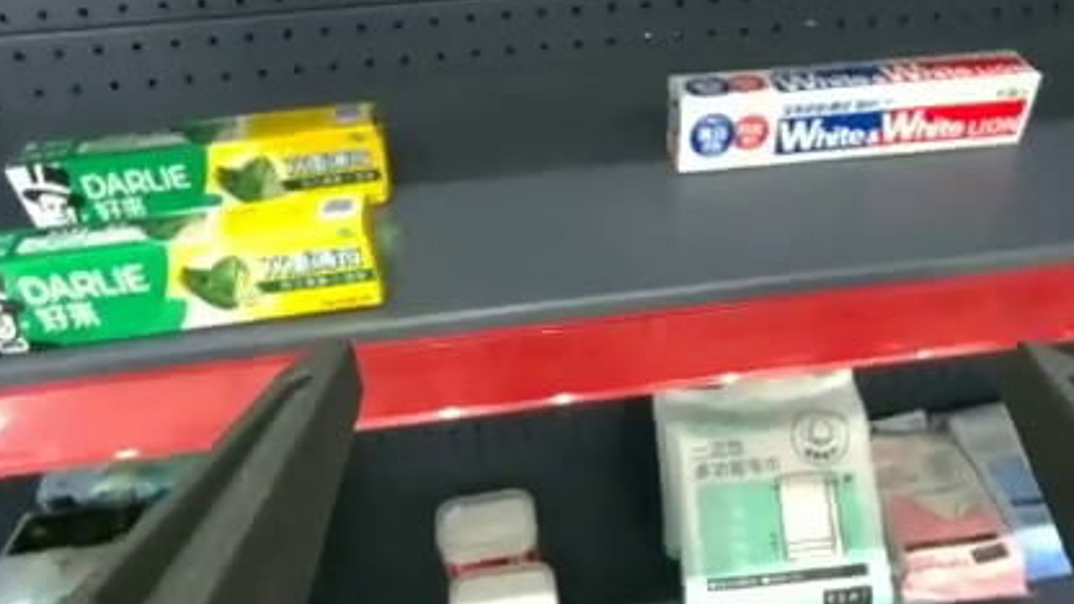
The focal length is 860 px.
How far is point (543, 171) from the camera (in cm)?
49.0
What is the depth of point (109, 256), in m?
0.36
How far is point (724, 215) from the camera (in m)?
0.45
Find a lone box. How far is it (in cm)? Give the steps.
Location: (855, 114)
Endpoints: (670, 124), (1033, 99)
Apparent size = sqrt((1033 - 670)**2 + (124 - 99)**2) = 364 px
Real size ~ 21.0 cm
Depth = focal length * real size / apparent size = 860 * 21.0 / 364 = 49.6 cm
